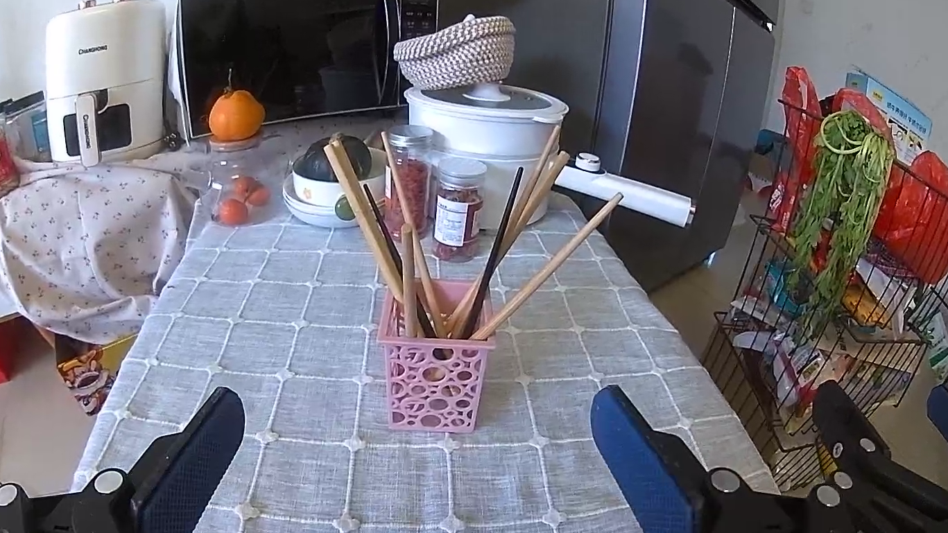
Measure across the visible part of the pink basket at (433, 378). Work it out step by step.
Real span: about 7.1 cm
Opposite edges: (386, 361), (483, 384)
Span in the image = sqrt((483 - 386)^2 + (384 - 361)^2) = 100 px
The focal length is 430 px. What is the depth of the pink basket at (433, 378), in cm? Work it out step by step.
Distance = focal length * real span / span in the image = 430 * 7.1 / 100 = 30.5 cm
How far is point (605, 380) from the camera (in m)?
0.38
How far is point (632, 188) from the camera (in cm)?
52.0
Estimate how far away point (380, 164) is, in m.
0.64
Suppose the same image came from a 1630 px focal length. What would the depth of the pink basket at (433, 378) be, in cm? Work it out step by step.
Distance = focal length * real span / span in the image = 1630 * 7.1 / 100 = 115.7 cm
